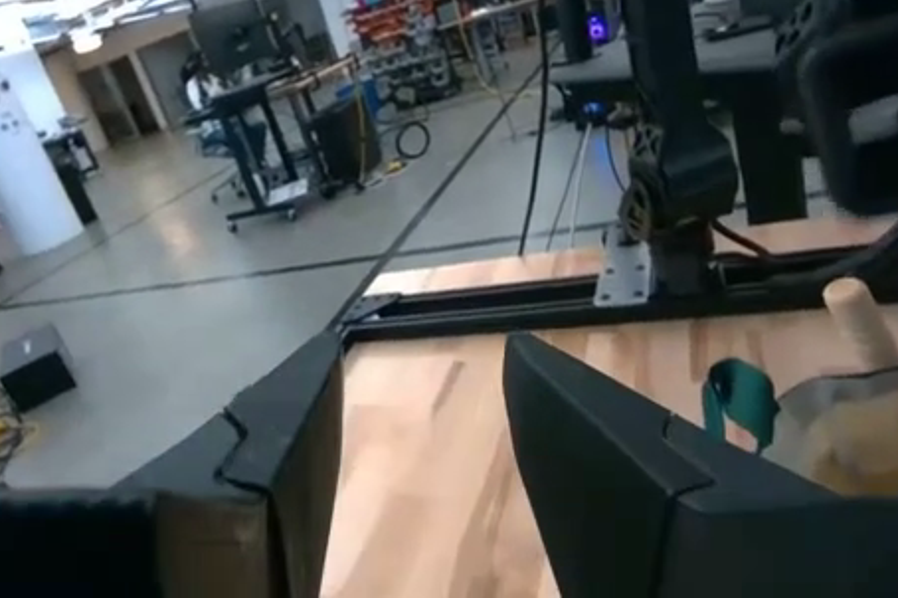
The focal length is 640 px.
the bag at (887, 430) from gripper fingertips - 25.8 centimetres
